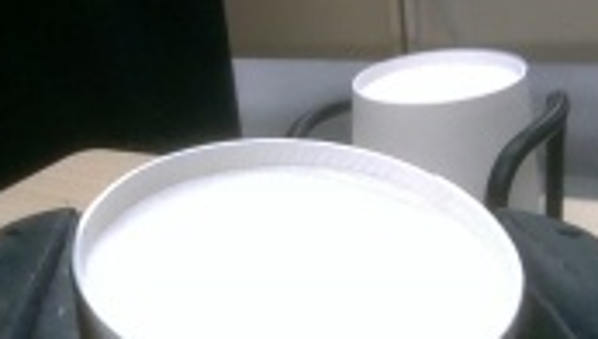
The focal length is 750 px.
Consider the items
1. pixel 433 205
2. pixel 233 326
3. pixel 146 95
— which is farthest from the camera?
pixel 146 95

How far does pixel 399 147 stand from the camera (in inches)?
9.21

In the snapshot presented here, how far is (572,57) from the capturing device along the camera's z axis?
1.671m

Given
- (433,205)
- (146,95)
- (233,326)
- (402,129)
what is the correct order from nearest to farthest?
(233,326) → (433,205) → (402,129) → (146,95)

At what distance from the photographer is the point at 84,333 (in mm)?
80

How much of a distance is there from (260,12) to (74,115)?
0.679 metres

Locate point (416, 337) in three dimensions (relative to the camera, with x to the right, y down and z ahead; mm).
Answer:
(12, 18, 80)

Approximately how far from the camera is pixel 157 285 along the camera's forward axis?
0.085m

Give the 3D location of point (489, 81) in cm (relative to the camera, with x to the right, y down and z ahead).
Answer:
(5.6, -2.6, 23.4)

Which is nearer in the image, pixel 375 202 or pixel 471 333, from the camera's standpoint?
pixel 471 333

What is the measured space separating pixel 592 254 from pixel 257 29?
2.033 meters

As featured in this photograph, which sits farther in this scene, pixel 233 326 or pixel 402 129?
pixel 402 129

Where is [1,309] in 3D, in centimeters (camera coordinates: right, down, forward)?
(-2.9, 1.4, 7.1)

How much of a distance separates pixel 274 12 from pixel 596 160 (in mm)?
898

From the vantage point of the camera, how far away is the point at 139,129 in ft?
5.222

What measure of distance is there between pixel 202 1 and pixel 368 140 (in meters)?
1.317

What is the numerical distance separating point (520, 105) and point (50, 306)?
0.596 ft

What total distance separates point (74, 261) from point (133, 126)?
1530 millimetres

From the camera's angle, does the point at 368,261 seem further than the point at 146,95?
No

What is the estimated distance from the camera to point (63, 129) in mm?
1579

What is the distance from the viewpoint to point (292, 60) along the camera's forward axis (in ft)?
6.789

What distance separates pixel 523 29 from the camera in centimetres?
169.2

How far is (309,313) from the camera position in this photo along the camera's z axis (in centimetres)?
8.3
